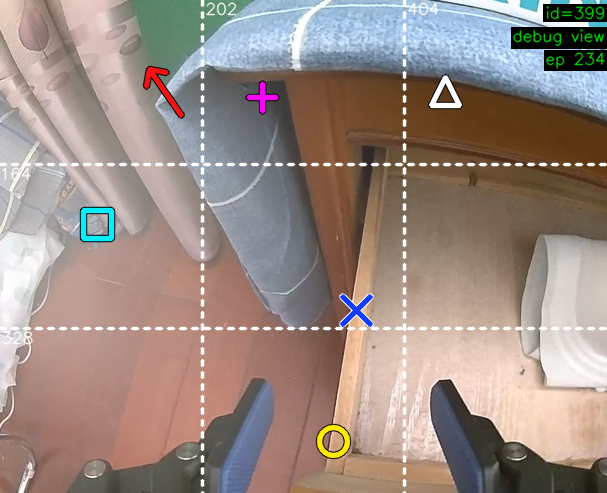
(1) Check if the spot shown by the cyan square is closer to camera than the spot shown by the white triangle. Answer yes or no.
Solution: no
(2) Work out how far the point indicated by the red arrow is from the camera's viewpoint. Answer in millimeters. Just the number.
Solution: 358
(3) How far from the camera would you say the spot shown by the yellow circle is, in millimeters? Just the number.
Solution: 162
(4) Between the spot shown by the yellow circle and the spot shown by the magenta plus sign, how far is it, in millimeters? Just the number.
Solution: 193
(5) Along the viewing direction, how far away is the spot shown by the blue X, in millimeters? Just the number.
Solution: 201
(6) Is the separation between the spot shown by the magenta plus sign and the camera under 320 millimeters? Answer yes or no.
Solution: yes
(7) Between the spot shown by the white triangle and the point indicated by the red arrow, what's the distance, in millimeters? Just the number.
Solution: 375
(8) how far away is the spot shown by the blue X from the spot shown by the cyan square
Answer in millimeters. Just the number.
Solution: 736
